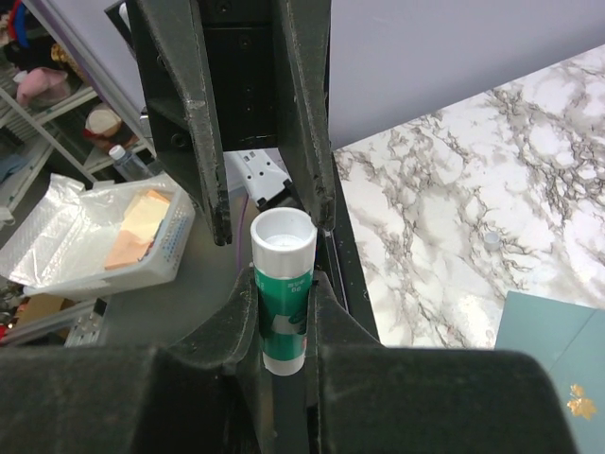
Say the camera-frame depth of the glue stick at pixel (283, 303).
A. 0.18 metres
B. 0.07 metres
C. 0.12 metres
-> C
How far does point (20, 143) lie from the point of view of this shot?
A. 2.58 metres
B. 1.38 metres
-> A
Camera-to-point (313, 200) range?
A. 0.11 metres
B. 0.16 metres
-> A
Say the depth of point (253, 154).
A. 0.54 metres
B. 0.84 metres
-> A
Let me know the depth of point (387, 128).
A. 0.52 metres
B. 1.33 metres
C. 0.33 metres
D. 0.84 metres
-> D
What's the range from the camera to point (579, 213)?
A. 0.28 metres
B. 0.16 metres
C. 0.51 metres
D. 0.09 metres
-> C
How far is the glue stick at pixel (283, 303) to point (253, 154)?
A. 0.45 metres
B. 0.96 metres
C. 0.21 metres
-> A
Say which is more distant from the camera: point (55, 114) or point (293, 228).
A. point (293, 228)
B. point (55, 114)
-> B
